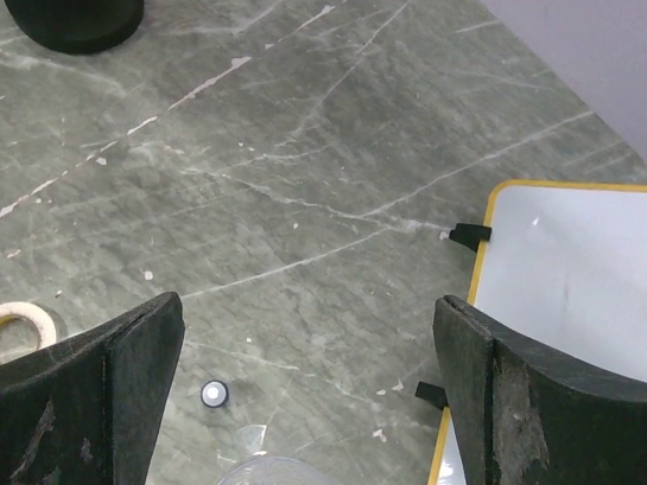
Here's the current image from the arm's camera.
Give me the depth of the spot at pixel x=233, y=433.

About 357 millimeters.

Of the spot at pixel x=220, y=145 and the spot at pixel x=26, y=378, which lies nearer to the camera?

Looks like the spot at pixel x=26, y=378.

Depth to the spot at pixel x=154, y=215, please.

I'd estimate 399 millimeters.

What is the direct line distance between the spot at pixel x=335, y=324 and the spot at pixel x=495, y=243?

It's about 157 millimeters.

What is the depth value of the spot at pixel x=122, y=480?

It's roughly 103 millimeters from the lens.

